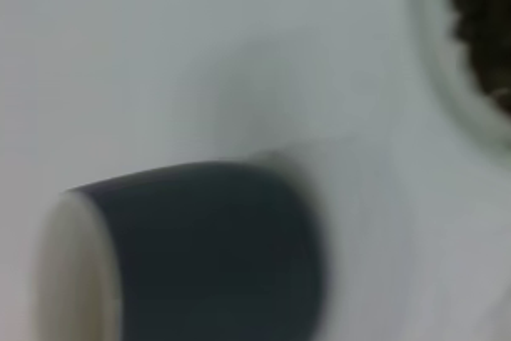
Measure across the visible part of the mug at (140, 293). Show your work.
True span ~ 10.9 cm
Edges: (35, 293), (323, 293)
Span in pixels = 323 - 35 = 288 px
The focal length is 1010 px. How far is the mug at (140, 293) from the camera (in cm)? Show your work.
Depth = focal length * true span / span in pixels = 1010 * 10.9 / 288 = 38.2 cm
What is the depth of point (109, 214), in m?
0.35
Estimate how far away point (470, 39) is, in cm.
24.2
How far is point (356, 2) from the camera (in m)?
0.38
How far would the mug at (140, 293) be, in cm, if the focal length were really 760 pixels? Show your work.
Depth = focal length * true span / span in pixels = 760 * 10.9 / 288 = 28.8 cm
